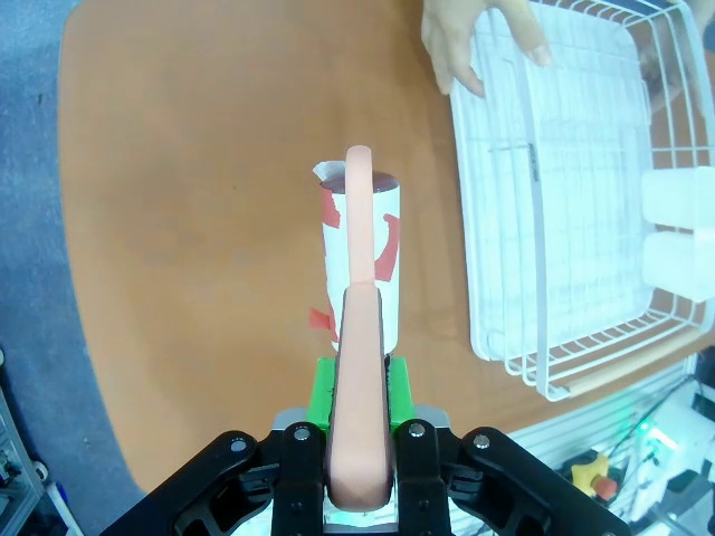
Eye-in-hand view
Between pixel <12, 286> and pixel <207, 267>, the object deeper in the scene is pixel <12, 286>.
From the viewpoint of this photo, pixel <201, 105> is 14.1 inches away.
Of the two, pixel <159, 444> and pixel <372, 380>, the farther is pixel <159, 444>.
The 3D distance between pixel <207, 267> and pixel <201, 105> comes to 6.4 inches.
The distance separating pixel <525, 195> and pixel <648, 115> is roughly 11.2 inches.
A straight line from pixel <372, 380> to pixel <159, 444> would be 15.3 inches long.
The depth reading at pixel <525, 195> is 17.2 inches.
